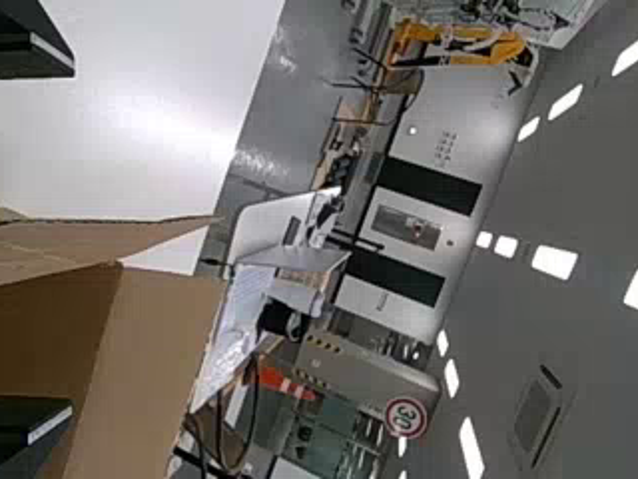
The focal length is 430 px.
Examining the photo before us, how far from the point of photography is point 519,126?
10039mm

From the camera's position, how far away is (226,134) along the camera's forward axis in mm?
553

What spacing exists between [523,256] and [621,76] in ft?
8.047

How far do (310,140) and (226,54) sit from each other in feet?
11.604

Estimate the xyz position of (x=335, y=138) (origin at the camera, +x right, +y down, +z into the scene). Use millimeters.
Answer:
(176, -1107, 4767)

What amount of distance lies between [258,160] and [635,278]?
281.7 centimetres

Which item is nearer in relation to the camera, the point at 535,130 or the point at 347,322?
the point at 535,130

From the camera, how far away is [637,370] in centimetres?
290.2

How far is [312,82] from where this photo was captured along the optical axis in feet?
11.328

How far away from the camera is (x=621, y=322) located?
3.275 m

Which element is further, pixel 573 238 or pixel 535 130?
pixel 535 130

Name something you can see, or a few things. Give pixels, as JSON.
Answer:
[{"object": "box", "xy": [40, 330]}]

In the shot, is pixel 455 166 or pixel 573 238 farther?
pixel 455 166

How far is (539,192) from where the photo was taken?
677.4 centimetres

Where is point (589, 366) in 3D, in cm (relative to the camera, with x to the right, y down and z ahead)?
(206.5, 97.5, 347.3)

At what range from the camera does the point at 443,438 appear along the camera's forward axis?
6633mm

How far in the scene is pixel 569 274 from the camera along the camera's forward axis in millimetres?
4509

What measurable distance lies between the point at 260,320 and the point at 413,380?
7181 mm
